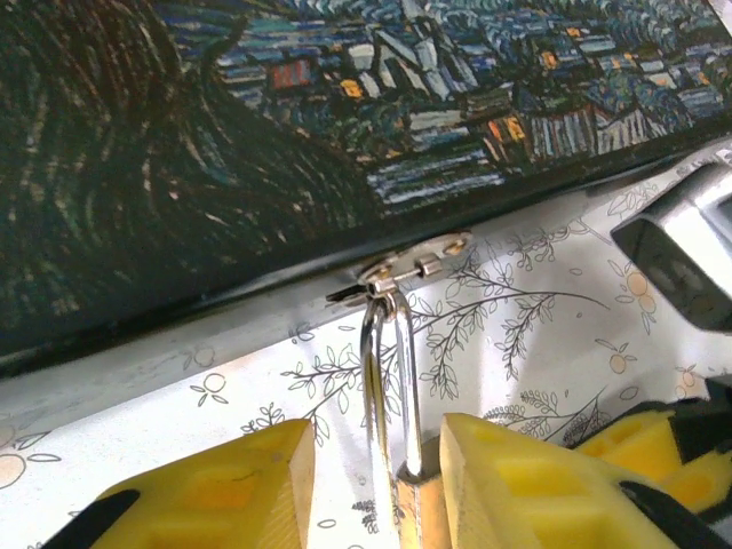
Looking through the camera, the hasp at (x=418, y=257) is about 7.6 cm away.
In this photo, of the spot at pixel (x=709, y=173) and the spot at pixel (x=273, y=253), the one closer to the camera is the spot at pixel (x=273, y=253).
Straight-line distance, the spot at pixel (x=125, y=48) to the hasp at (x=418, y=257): 5.3 cm.
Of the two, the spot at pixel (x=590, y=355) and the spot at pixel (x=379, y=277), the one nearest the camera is the spot at pixel (x=379, y=277).
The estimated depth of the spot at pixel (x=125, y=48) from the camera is 6.2 cm.
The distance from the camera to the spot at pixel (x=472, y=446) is 7.5 cm.
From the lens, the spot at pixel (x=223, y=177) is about 6.1 cm away.
